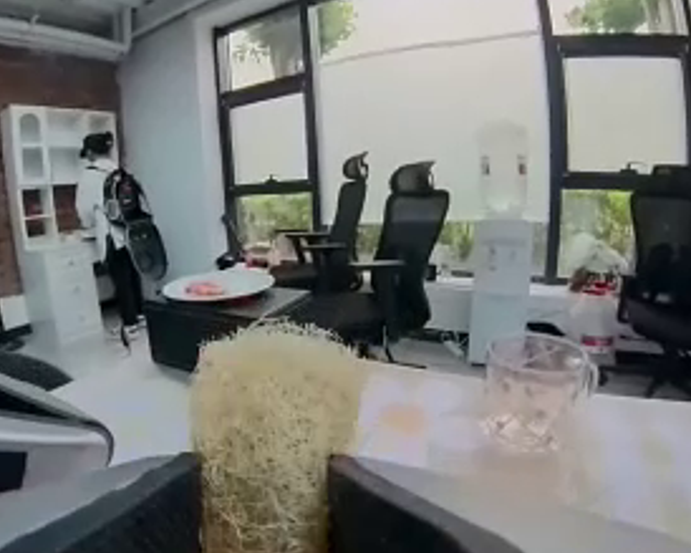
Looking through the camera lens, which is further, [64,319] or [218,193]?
[218,193]

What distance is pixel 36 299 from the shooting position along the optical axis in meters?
2.25

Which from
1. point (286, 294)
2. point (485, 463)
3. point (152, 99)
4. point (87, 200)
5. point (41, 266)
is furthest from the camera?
point (152, 99)

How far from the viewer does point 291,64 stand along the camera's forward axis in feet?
8.89

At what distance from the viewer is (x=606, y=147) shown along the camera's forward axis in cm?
212.1

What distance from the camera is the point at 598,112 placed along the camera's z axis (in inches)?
82.24

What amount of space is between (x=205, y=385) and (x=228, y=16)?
3470mm

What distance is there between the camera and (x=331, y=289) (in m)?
2.11

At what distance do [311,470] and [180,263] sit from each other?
11.386 feet

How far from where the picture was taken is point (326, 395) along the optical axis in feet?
0.36

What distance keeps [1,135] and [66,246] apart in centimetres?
106.8

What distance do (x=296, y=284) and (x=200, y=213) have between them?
4.440 feet

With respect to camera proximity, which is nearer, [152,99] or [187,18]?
[187,18]

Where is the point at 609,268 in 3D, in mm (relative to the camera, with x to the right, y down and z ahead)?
(1509, -40, 2035)

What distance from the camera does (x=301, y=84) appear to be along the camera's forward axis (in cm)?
270.7

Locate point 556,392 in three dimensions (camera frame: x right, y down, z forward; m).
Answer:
(0.177, 0.095, 0.301)

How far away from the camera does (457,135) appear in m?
2.46

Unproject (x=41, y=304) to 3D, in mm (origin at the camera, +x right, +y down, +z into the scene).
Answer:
(-2197, 213, 2231)

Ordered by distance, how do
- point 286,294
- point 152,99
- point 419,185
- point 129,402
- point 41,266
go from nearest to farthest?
point 129,402
point 286,294
point 419,185
point 41,266
point 152,99

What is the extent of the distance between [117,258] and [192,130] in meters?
1.23

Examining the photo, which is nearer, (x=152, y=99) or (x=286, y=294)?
(x=286, y=294)

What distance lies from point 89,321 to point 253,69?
7.938 ft

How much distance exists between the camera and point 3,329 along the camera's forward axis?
2.18m
